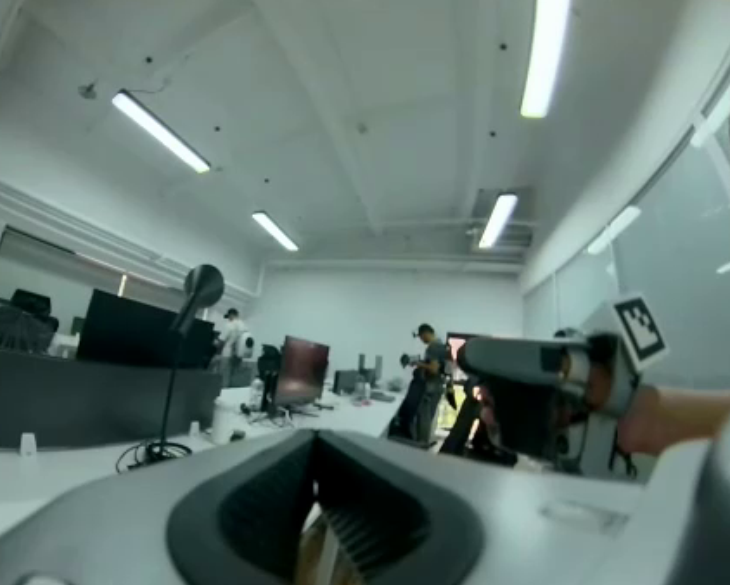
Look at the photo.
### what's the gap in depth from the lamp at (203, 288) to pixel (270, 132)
Just about 6.5 ft.

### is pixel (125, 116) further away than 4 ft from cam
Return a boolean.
true

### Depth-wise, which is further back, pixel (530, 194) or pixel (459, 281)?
Looks like pixel (459, 281).

